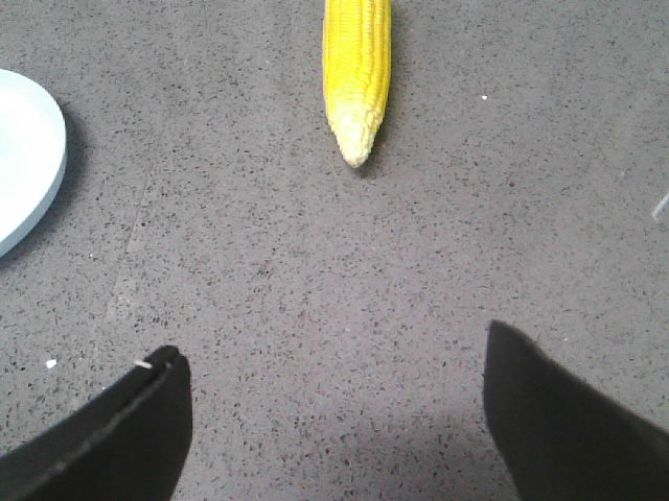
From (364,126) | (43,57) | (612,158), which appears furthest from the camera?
(43,57)

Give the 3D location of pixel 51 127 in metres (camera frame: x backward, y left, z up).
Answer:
(-0.344, 0.185, 0.073)

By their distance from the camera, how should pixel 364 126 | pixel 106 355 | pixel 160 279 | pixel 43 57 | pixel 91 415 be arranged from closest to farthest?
pixel 91 415 → pixel 106 355 → pixel 160 279 → pixel 364 126 → pixel 43 57

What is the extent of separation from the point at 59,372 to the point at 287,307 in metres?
0.123

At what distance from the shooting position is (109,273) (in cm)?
30.1

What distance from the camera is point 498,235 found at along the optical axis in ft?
1.031

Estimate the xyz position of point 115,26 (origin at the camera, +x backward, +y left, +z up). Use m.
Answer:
(-0.423, 0.176, 0.173)

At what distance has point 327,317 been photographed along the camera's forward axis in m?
0.286

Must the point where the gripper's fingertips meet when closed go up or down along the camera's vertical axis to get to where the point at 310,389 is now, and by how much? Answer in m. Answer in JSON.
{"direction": "down", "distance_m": 0.046}

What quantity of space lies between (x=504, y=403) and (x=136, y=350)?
0.221 meters

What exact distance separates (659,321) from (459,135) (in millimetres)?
166

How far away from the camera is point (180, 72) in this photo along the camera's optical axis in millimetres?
394

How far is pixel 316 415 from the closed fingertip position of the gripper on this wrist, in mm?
152

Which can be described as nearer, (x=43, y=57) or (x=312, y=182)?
(x=312, y=182)

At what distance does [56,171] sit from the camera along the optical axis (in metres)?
0.320

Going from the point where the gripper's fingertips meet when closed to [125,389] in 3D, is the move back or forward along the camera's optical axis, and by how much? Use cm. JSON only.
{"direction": "back", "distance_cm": 2.5}

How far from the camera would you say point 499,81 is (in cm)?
38.7

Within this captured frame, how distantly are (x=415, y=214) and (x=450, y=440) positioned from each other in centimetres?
13.4

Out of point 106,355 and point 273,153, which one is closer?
point 106,355

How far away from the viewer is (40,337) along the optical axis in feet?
0.920

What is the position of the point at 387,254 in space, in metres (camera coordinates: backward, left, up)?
(-0.307, -0.034, -0.009)

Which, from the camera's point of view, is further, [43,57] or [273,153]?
[43,57]

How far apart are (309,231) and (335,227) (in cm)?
1.6

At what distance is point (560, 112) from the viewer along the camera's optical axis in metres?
0.369

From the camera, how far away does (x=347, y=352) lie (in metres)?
0.275

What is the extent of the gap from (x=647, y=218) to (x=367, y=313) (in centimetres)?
18.6

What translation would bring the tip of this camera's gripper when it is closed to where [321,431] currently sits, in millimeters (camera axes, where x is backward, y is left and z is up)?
(-137, 8, -63)
